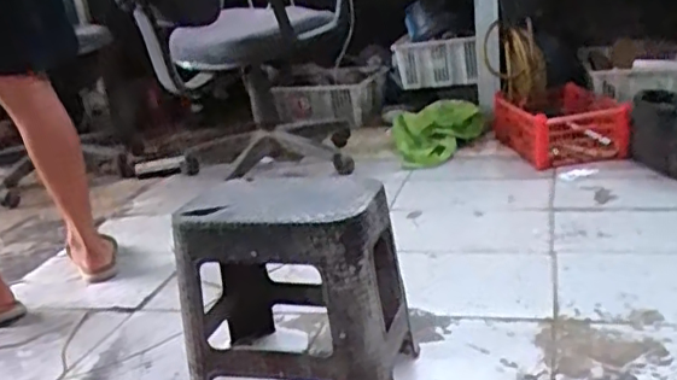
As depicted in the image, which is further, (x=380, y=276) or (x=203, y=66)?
(x=203, y=66)

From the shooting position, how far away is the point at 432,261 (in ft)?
4.430

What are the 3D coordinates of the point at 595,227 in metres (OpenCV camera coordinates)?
(0.553, 0.080, 1.470)

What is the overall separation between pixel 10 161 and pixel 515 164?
60.64 inches

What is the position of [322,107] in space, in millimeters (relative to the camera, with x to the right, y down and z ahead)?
(-54, -289, 2486)

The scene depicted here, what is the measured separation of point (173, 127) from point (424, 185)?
47.49 inches

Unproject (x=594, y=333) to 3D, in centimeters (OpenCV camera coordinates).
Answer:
(40.9, 23.0, 108.8)

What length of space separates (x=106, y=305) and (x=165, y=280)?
12.3 cm

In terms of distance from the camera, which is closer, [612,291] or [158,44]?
[612,291]

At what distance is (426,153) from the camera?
203.2 cm

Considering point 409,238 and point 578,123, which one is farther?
point 578,123

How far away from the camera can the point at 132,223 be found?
1.954 metres

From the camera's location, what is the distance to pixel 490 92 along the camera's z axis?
2.329m

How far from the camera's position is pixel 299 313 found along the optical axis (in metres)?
1.275

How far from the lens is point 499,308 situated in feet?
3.891

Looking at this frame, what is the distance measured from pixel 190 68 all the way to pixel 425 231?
86.9 centimetres

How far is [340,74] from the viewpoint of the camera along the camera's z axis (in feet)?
8.340

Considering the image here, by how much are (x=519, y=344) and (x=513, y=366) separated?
65 millimetres

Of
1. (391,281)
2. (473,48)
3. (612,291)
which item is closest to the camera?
(391,281)

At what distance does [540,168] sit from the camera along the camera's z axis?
6.055 ft

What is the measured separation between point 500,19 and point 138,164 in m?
1.280

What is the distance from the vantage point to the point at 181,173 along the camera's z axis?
2.263m

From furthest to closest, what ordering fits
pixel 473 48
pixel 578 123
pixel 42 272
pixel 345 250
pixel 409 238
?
pixel 473 48 > pixel 578 123 > pixel 42 272 > pixel 409 238 > pixel 345 250
